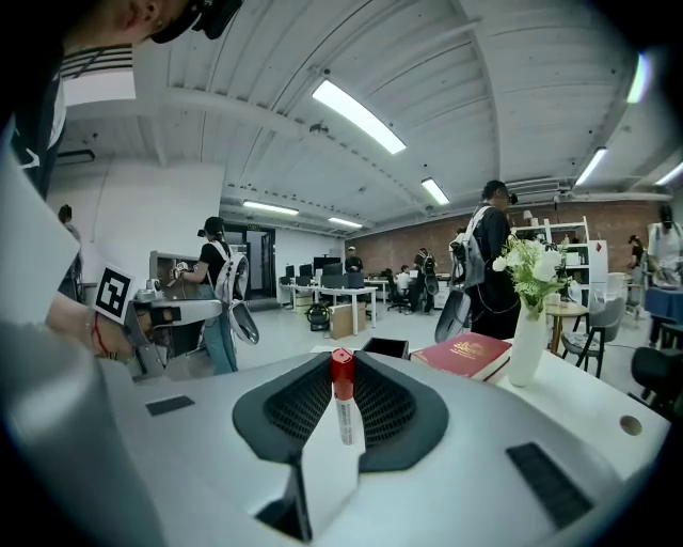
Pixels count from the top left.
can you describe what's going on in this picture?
it's a wide fisheye view of a big, bright room with a white ceiling and a brick wall at the back, where several people are standing or working, some wearing backpack-like gear. up close, a gripper holds a marker with a red cap. next to it is a white table with a dark red book and a white vase of flowers.
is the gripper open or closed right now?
closed on an object
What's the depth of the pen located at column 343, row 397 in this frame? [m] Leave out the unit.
0.10
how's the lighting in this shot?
bright, with dark fisheye edges
